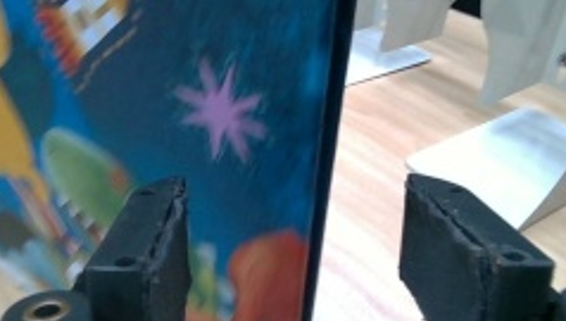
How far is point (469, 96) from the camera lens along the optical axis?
425 millimetres

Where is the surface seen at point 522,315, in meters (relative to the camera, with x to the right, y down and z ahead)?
(0.032, 0.021, 0.071)

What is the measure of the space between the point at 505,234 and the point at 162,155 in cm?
6.9

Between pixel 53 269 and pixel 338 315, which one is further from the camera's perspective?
pixel 338 315

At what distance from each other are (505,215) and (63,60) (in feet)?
0.845

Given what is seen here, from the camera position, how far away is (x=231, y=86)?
9.0cm

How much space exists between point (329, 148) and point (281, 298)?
40 millimetres

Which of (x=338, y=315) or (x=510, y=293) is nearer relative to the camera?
(x=510, y=293)

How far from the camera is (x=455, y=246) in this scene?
0.080 metres

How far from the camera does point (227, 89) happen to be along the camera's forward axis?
90 millimetres

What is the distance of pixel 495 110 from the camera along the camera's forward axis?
40.8 centimetres

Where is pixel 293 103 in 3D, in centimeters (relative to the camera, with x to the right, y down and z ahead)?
(0.2, -1.0, 9.1)

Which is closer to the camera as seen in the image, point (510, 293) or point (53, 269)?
point (510, 293)

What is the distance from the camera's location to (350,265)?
0.875ft

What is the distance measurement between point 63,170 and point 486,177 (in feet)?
0.856

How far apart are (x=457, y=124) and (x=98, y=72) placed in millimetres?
323

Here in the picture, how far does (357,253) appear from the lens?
0.274 meters

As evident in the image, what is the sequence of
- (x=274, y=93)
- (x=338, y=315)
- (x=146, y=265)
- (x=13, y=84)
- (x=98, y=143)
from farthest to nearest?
(x=338, y=315) → (x=13, y=84) → (x=98, y=143) → (x=274, y=93) → (x=146, y=265)

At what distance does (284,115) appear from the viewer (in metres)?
0.089

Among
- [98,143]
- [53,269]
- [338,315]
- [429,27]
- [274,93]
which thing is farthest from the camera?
[429,27]

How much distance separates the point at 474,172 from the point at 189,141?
27.5 centimetres

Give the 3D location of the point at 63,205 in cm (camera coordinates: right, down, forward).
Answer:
(-7.7, 1.6, 17.6)

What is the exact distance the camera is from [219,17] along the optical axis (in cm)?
9.9
